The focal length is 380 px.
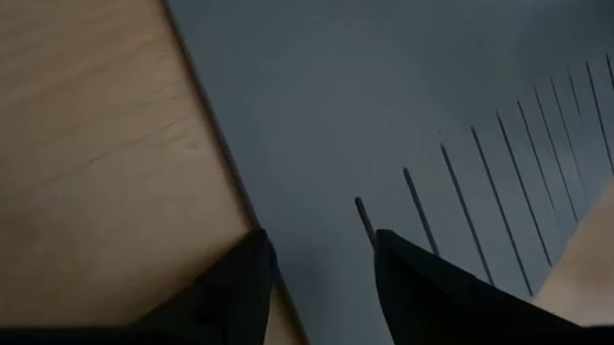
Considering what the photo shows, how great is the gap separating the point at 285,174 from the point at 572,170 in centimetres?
22.8

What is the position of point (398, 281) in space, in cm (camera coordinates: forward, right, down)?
(8.6, 2.0, 2.5)

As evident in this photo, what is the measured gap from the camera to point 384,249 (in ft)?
0.312

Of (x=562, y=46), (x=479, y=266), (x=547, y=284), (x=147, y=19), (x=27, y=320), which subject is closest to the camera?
(x=27, y=320)

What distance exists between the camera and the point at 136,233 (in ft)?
0.278

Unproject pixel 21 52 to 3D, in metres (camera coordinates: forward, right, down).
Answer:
(0.076, -0.059, -0.025)

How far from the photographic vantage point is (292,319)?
10.9 centimetres

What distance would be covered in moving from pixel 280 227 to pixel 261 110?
0.034m

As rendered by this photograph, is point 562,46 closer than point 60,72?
No

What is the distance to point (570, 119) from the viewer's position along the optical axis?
0.855 feet

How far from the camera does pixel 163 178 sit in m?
0.091

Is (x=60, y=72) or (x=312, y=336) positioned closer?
(x=60, y=72)

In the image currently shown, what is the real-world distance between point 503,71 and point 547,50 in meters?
0.067

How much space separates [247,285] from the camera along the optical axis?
7.1cm

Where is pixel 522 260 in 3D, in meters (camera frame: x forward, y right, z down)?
(0.197, 0.110, 0.045)

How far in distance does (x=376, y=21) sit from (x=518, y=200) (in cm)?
12.3

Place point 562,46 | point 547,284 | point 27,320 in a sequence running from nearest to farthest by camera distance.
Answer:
point 27,320 < point 547,284 < point 562,46

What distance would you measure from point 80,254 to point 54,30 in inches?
1.93

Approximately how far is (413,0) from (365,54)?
1.77 inches

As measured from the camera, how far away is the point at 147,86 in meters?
0.092

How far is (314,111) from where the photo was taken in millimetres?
123

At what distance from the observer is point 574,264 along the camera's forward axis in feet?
0.792
